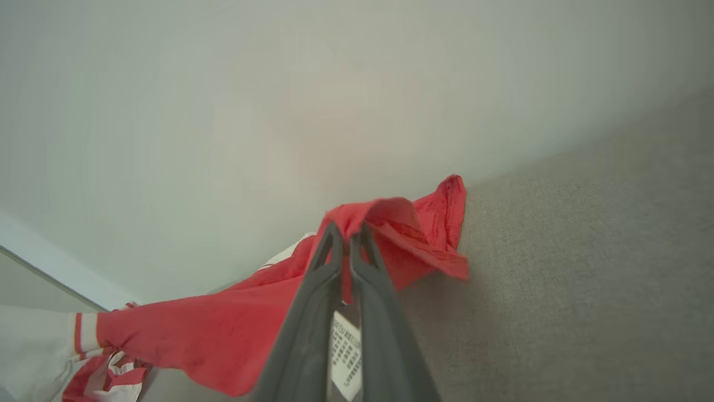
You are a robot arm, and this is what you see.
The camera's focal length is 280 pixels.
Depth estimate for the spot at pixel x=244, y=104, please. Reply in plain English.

It's about 18.6 in away.

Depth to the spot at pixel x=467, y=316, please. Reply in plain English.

8.4 in or so.

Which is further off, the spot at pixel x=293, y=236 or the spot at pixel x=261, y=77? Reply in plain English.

That's the spot at pixel x=293, y=236.

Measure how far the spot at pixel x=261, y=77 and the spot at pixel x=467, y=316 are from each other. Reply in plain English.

17.9 in or so.

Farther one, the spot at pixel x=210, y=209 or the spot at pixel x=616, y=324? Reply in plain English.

The spot at pixel x=210, y=209, I'd say.

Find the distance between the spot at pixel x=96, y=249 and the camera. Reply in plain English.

The depth is 34.1 in.

